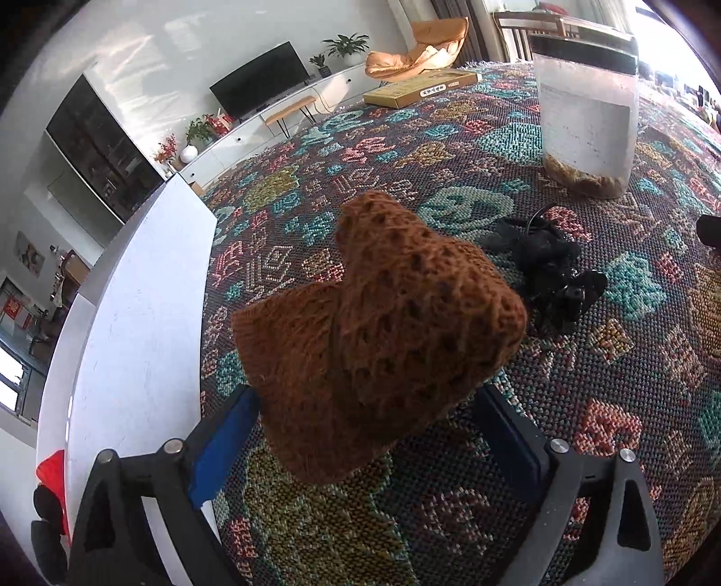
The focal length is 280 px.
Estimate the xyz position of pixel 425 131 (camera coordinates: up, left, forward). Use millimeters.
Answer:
(210, -71, 272)

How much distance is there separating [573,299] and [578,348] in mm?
29

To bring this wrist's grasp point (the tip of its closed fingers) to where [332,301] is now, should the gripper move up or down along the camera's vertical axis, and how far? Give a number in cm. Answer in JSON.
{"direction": "up", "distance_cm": 3.8}

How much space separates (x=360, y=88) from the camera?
203.3 centimetres

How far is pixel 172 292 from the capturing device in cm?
19.7

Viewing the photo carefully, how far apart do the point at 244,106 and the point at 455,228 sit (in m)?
2.882

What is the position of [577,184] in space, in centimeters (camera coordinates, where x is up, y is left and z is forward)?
(9.3, -15.7, 14.5)

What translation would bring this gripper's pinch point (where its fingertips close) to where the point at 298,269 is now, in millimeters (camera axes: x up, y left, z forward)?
(66, 50, 77)

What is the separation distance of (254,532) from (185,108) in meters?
3.193

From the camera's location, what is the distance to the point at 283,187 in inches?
12.31

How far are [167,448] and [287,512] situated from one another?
0.084 metres

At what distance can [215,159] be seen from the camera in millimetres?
2153

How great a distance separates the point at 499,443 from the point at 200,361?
0.714ft

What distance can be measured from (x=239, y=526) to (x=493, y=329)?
16.8cm

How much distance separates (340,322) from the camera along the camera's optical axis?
0.085 metres

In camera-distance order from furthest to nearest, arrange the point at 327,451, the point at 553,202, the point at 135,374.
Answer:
1. the point at 553,202
2. the point at 135,374
3. the point at 327,451

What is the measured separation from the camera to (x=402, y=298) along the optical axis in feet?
0.229

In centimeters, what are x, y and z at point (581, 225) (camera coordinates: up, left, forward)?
(5.6, -14.3, 13.6)

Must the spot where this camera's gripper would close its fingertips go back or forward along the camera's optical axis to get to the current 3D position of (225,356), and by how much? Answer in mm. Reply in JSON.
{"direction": "forward", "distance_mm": 58}

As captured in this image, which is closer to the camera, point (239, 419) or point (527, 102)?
point (239, 419)

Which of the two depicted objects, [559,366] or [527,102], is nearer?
[559,366]

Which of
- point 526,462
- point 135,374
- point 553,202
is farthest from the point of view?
point 553,202

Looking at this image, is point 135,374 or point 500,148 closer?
point 135,374

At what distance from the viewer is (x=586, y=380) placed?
0.095 metres

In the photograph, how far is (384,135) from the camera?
299mm

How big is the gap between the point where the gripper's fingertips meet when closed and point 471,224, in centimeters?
12.3

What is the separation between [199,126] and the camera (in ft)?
6.329
